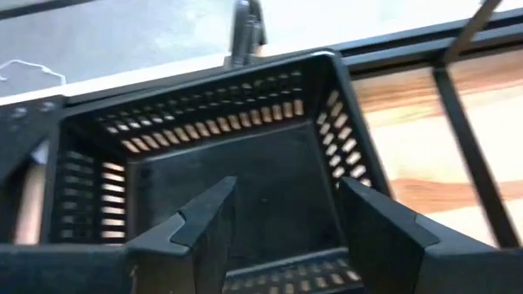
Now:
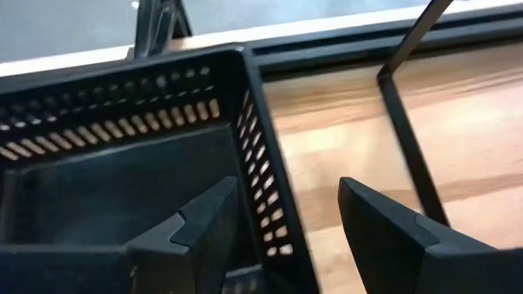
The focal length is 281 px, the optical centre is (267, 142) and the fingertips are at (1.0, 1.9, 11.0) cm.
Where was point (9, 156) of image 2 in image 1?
[132, 148]
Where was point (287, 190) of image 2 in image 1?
[382, 178]
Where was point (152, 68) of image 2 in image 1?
[251, 74]
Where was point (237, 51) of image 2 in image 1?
[326, 56]
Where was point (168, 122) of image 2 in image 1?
[257, 120]
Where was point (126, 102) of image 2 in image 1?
[226, 103]
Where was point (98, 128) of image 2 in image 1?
[200, 126]
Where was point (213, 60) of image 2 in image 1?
[304, 64]
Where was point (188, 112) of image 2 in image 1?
[274, 111]
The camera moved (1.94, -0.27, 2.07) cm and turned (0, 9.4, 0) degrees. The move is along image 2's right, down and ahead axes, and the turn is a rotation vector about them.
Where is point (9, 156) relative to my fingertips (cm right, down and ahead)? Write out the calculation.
Match in image 1: (132, 148)
Lens distortion: small
With the camera's turn undone = (132, 148) rotated by (0, -9.4, 0) degrees = (70, 149)
Parallax in x = 70 - 9 = 61 px
Pixels from centre = 70 - 267 = -197 px
Depth = (focal length * move right - pixels from centre * move ahead) / parallax = (281 * 1.94 - (-197) * 2.07) / 61 = (545.14 - (-407.79)) / 61 = 952.93 / 61 = 15.6 cm
Right of the camera ≈ -14.6 cm
Down from the camera ≈ 0.8 cm
Offset = (right, down, depth) - fingertips = (-14.6, 0.8, 15.6) - (1.0, 1.9, 11.0) = (-15.6, -1.1, 4.6) cm
Would closing now pinch that exact spot? no
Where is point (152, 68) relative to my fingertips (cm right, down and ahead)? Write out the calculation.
Match in image 1: (251, 74)
Lens distortion: small
With the camera's turn undone = (251, 74) rotated by (0, -9.4, 0) degrees = (204, 72)
Parallax in x = 204 - 152 = 52 px
Pixels from centre = 204 - 267 = -63 px
Depth = (focal length * move right - pixels from centre * move ahead) / parallax = (281 * 1.94 - (-63) * 2.07) / 52 = (545.14 - (-130.41)) / 52 = 675.55 / 52 = 13.0 cm
Right of the camera = (x - centre x) * depth / focal length = (152 - 267) * 13.0 / 281 = -5.3 cm
Down from the camera = (y - centre y) * depth / focal length = (68 - 142) * 13.0 / 281 = -3.4 cm
Offset = (right, down, depth) - fingertips = (-5.3, -3.4, 13.0) - (1.0, 1.9, 11.0) = (-6.3, -5.3, 2.0) cm
Would closing now pinch that exact spot? no
